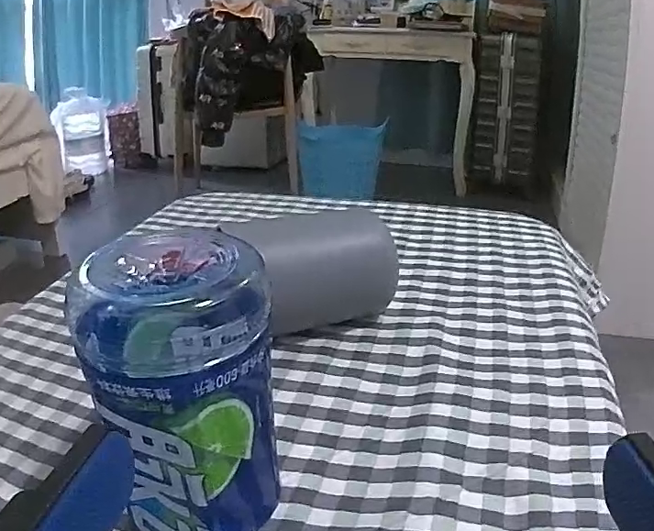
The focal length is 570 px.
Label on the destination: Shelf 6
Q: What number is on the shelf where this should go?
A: It should go on shelf 6.
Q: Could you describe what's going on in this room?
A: A checked cloth covers a surface in the foreground, with a plastic container and a smooth grey rounded object resting on it. Behind it are a pale desk, a chair piled with clothes and a blue bin. Turquoise curtains hang at the back left.
Q: Of the blue jar at pixel (178,386) and the point at (371,435), which one is farther from the camera?
A: Probably the point at (371,435).
Q: The point at (330,352) — depth?
A: Around 325 mm.
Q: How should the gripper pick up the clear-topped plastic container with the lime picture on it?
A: Grip it gently around its sides and keep it level, since thin plastic can dent if squeezed hard.
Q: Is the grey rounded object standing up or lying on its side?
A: Lying on its side
